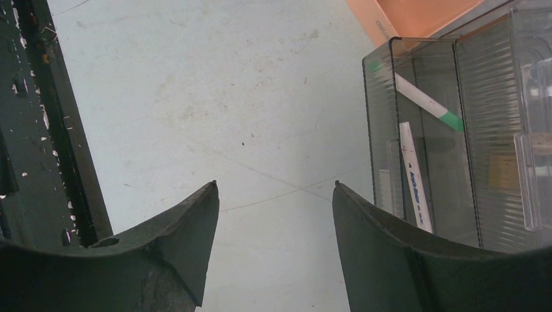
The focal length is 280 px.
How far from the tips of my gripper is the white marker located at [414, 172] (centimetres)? approximately 19.1cm
